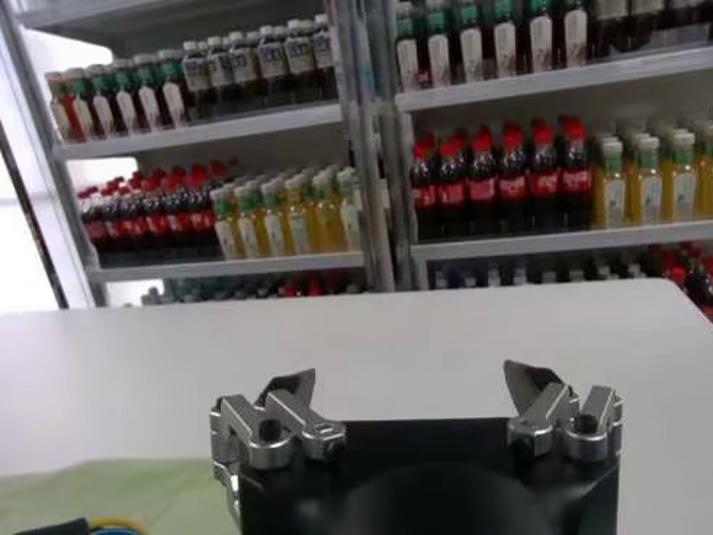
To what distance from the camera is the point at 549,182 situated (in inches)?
40.05

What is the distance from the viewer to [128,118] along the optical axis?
1.234 m

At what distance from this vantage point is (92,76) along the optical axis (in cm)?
123.7

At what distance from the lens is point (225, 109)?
1170 mm

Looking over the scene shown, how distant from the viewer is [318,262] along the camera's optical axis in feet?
3.948

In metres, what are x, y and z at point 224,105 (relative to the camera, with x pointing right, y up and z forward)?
(-0.312, 0.387, 1.168)

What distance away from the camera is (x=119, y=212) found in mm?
1335

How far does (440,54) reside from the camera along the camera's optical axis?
1016 mm

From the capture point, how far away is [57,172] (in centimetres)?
186.6

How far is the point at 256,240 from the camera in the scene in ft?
4.097
